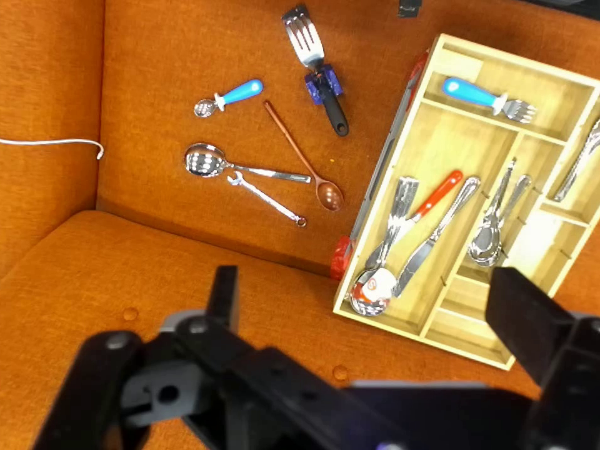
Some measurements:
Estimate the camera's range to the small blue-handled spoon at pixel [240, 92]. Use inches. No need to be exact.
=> 31 inches
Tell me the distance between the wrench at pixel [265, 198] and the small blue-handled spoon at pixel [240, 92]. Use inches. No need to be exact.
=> 8 inches
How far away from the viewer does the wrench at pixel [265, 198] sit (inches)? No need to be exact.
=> 34 inches
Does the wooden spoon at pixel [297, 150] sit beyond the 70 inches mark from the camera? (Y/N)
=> N
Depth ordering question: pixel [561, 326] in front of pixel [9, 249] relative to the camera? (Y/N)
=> Y
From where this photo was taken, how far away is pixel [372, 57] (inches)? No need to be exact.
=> 30 inches
